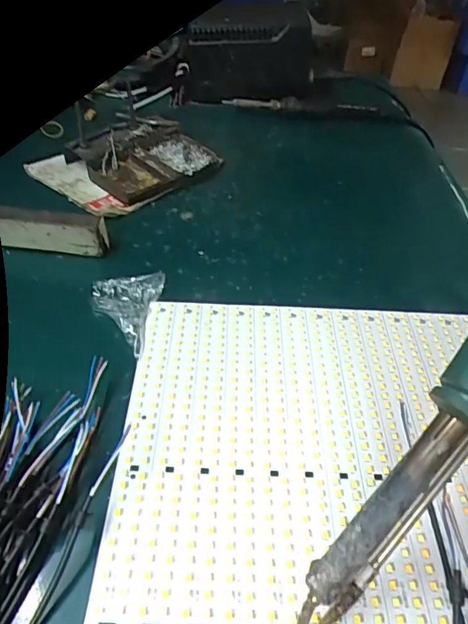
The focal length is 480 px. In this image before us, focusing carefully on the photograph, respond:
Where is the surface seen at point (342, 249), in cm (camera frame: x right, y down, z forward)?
(8.9, -5.1, 39.0)

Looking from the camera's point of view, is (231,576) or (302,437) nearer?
(231,576)

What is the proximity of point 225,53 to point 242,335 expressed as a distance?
0.396 metres

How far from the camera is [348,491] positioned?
0.795 feet

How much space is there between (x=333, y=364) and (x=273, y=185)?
0.224 meters

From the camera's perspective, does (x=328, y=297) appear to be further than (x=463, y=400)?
Yes

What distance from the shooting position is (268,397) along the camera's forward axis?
282 millimetres

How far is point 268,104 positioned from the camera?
563 mm

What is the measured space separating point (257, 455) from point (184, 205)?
0.820ft

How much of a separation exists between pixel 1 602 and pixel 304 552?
0.428ft

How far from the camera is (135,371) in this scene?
0.955 feet

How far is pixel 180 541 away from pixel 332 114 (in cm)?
50.2

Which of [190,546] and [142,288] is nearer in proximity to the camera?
[190,546]

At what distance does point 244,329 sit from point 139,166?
8.63 inches

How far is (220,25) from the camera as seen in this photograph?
0.539m

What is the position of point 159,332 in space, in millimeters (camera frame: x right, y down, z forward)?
(-49, 14, 314)

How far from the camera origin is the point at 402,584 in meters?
0.212

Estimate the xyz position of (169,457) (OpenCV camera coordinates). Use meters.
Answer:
(-0.034, 0.077, 0.252)

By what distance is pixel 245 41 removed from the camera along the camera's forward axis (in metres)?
0.548

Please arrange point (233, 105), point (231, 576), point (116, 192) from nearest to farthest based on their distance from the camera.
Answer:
point (231, 576)
point (116, 192)
point (233, 105)

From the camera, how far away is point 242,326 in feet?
1.052

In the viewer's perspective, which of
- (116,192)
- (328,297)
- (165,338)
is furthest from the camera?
(116,192)

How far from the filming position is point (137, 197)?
0.412 meters
